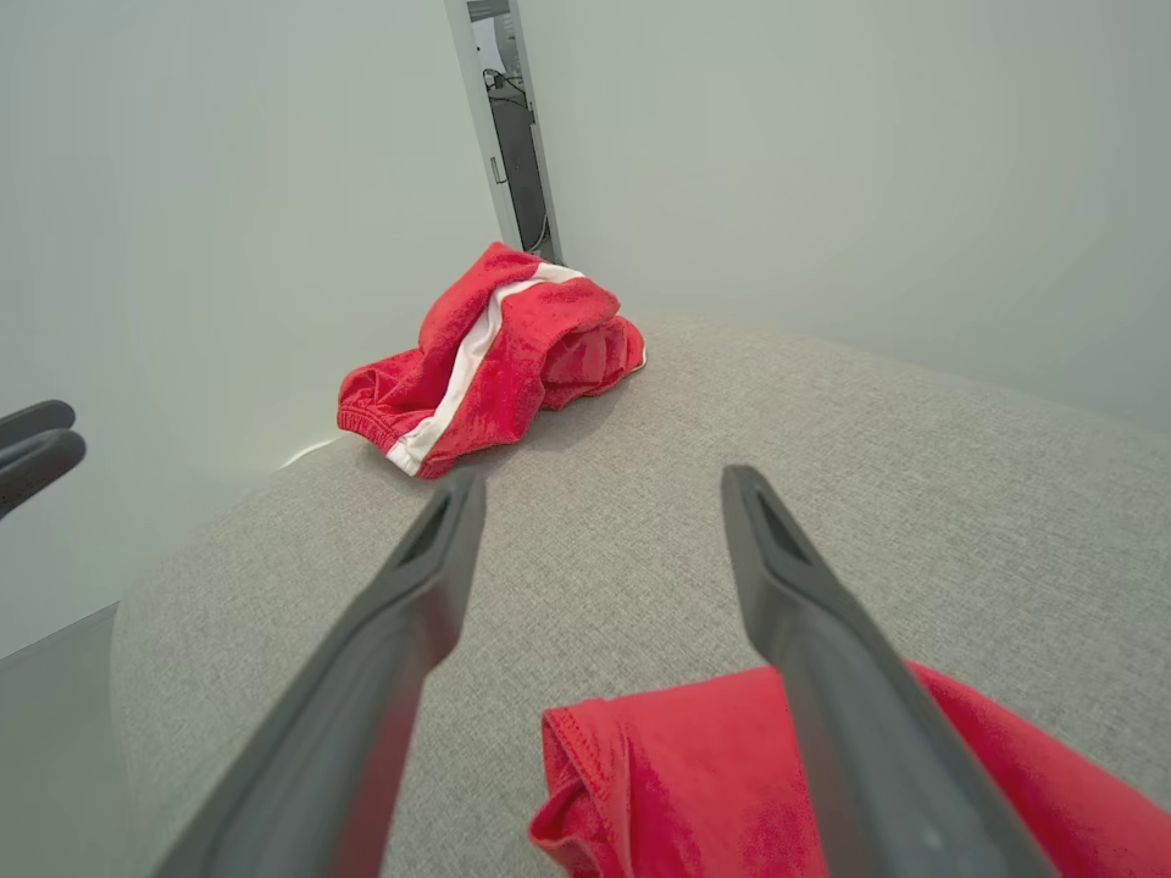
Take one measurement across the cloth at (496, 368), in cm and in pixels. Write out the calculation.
Actual span ≈ 16.7 cm
Edges: (393, 462), (593, 281)
Span in pixels = sqrt((593 - 393)^2 + (462 - 281)^2) = 270 px
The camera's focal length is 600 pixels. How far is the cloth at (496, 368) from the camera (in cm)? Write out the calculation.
Depth = focal length * actual span / span in pixels = 600 * 16.7 / 270 = 37.1 cm
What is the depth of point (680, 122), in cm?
79.7
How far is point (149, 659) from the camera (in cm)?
32.3
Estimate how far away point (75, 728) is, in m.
0.64
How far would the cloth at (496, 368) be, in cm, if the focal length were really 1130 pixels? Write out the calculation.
Depth = focal length * actual span / span in pixels = 1130 * 16.7 / 270 = 69.9 cm
